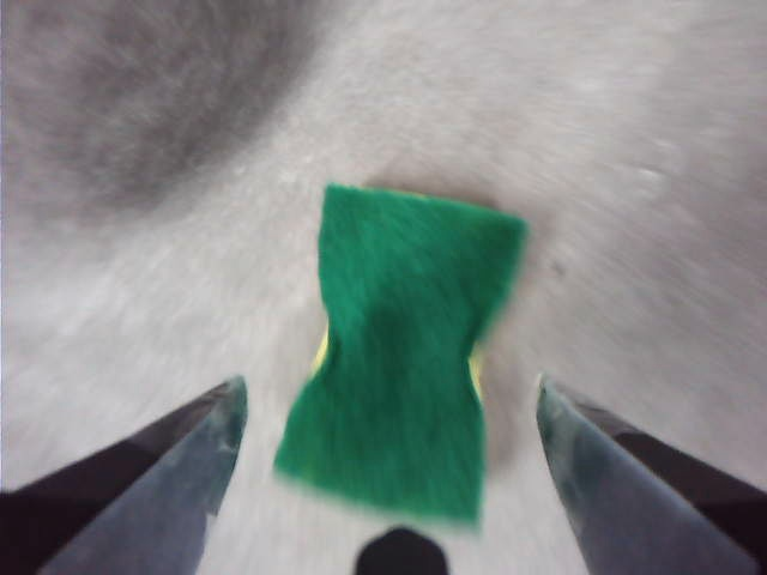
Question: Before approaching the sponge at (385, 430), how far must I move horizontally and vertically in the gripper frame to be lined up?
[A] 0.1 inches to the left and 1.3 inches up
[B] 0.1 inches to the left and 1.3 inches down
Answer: B

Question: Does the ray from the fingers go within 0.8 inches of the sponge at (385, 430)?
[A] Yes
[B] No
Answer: B

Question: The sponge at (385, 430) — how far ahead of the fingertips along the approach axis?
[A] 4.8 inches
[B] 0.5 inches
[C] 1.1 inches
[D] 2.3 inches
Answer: C

